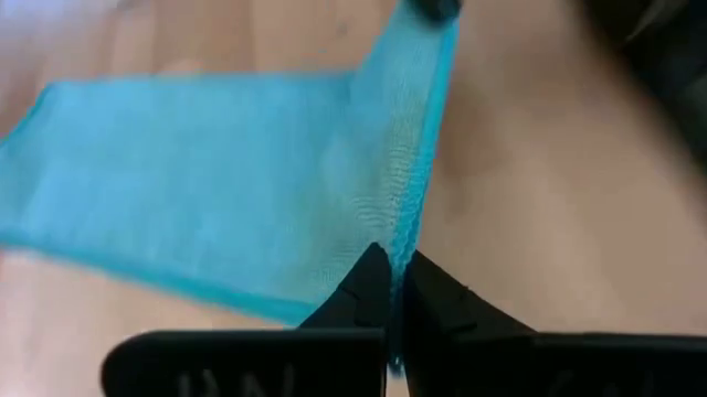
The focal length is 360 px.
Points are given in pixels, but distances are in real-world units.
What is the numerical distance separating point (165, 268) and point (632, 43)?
10.72 inches

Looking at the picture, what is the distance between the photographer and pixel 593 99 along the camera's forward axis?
6.54 inches

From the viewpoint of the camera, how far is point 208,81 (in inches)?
10.19

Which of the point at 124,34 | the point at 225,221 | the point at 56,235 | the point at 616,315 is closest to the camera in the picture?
the point at 616,315

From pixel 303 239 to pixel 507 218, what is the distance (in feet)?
0.33

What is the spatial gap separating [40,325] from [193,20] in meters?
0.25

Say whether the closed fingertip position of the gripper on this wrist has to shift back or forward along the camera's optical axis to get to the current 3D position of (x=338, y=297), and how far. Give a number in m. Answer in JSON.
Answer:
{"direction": "back", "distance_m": 0.038}

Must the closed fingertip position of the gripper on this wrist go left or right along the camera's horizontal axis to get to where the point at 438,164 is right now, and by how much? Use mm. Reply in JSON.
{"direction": "right", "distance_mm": 31}

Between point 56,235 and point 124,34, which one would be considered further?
point 124,34

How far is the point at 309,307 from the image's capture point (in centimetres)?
17.4

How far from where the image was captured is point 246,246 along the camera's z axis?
199 millimetres

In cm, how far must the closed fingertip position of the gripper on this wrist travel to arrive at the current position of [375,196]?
6.9

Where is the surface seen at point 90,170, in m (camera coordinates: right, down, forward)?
(-0.197, -0.023, 0.261)

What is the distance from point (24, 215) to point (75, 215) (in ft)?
0.17

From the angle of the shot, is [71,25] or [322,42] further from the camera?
[71,25]

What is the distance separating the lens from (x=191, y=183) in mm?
228

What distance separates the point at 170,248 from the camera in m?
0.21

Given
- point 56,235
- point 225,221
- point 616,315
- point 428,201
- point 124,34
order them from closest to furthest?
point 616,315 → point 428,201 → point 225,221 → point 56,235 → point 124,34

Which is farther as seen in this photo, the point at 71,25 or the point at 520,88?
the point at 71,25

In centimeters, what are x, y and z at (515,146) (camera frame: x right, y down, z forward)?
(7.6, -2.7, 17.0)

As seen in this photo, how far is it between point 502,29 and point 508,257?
0.13 meters

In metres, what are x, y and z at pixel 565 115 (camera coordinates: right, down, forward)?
(0.099, -0.041, 0.168)

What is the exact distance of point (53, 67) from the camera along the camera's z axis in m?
0.35

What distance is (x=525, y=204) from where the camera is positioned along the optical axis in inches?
6.29

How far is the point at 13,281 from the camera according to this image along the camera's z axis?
255 mm

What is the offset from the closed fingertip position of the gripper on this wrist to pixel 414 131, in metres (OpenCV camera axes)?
(0.016, -0.050, 0.049)

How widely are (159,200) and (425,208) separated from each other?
172mm
